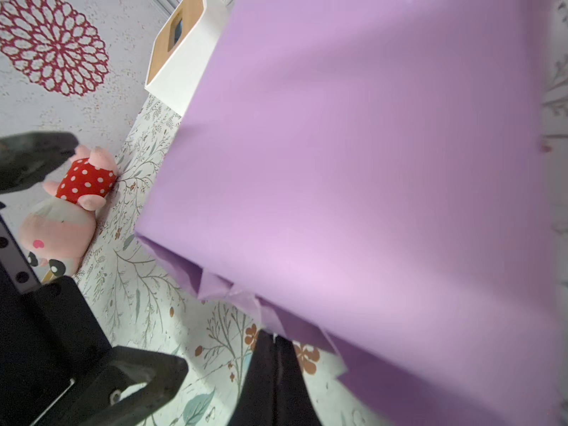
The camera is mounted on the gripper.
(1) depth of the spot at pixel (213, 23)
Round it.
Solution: 26 cm from the camera.
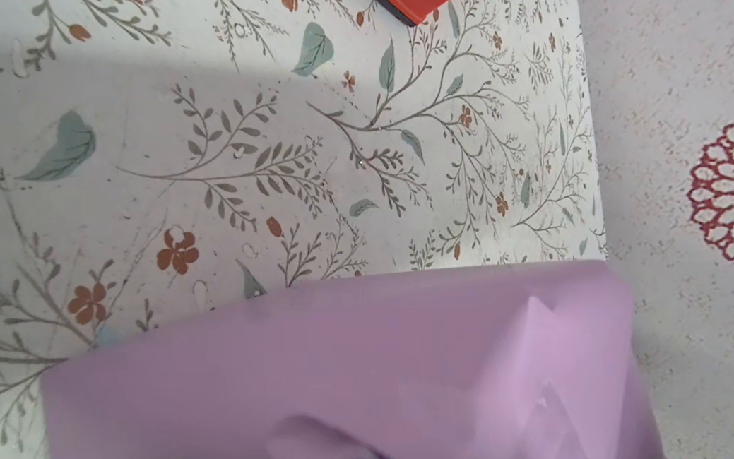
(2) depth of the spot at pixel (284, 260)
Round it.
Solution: 21 cm from the camera.
